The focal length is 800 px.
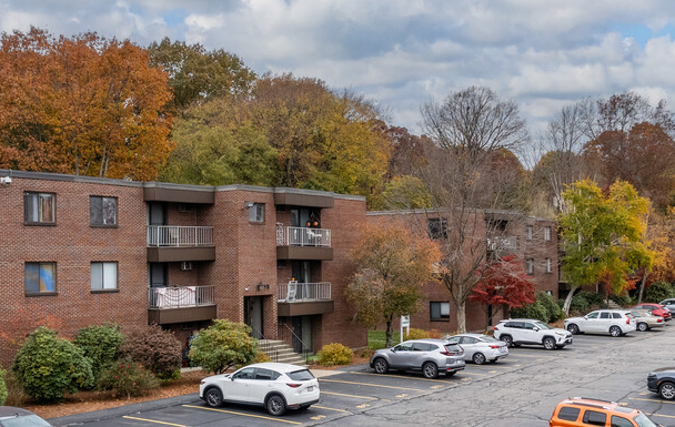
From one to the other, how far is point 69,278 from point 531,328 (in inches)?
947

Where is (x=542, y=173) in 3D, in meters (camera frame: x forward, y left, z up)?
(77.27, -20.10, 3.89)

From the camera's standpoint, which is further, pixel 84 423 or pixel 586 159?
pixel 586 159

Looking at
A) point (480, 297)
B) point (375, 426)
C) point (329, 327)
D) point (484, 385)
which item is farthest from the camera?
point (480, 297)

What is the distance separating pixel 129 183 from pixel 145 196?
0.92 meters

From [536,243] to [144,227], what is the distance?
103 feet

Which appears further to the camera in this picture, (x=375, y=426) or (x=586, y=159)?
(x=586, y=159)

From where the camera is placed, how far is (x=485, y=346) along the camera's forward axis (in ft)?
118

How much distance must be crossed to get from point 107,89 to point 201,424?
2712 cm

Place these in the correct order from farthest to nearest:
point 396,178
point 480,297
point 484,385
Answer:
point 396,178
point 480,297
point 484,385

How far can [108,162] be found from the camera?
1857 inches

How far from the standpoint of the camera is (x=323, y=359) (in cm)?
3590

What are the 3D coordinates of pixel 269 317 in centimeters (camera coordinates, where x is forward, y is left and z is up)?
(3653, 309, -481)

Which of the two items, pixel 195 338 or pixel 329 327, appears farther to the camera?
pixel 329 327

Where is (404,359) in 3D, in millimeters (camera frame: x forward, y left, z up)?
(32757, -2823, -6134)

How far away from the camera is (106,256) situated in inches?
1257

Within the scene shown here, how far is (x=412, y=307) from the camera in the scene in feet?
130

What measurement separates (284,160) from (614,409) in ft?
129

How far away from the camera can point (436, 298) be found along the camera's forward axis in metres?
48.7

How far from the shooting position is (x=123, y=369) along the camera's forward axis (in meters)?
28.1

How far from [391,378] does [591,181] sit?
30.1 metres

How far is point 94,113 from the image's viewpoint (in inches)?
1780

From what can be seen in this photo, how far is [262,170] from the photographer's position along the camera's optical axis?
53.0 m
